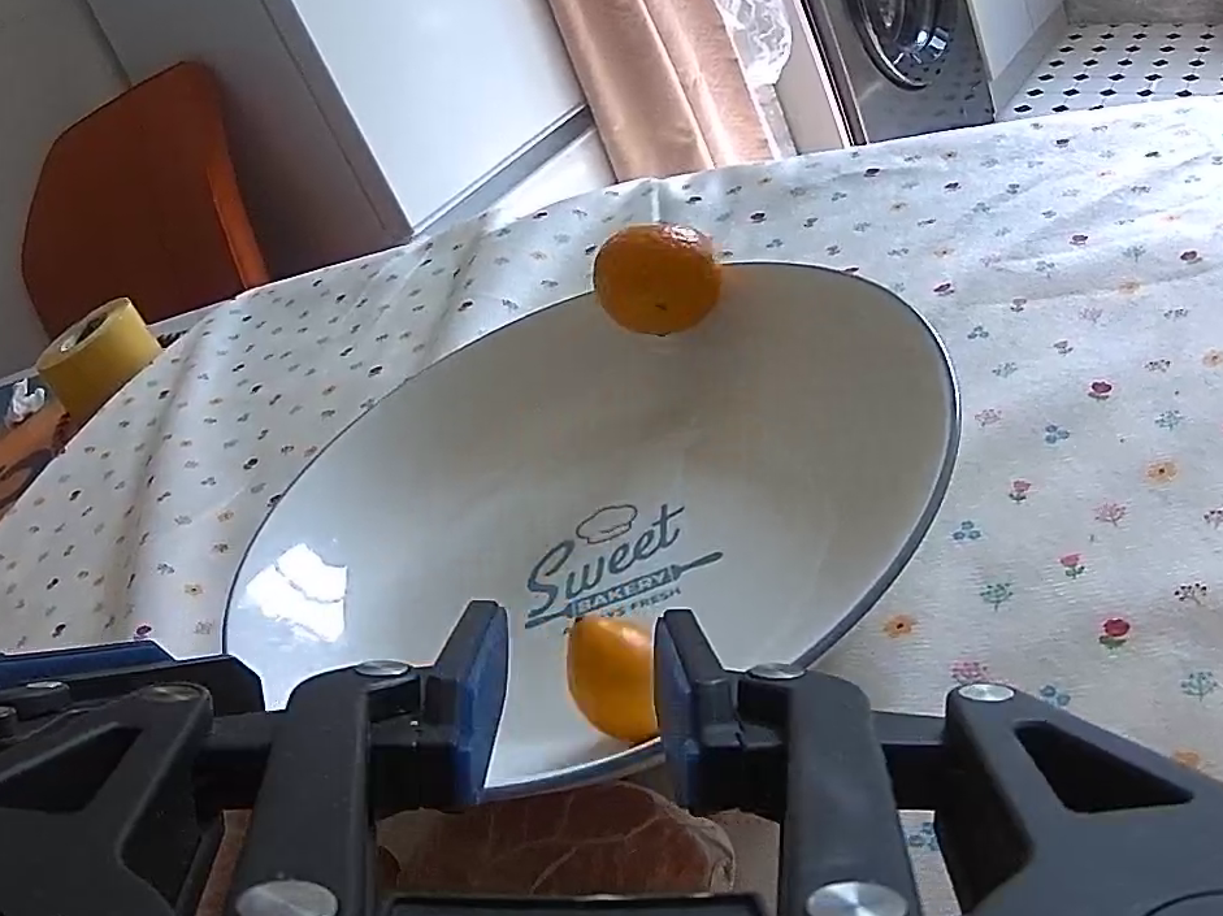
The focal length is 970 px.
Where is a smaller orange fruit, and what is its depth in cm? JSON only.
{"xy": [658, 272], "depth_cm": 30.8}
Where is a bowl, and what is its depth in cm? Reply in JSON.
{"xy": [751, 470], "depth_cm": 27.4}
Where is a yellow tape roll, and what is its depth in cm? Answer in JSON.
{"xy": [108, 348], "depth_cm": 57.2}
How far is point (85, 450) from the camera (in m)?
0.512
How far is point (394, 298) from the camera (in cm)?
52.0
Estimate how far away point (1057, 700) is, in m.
0.182
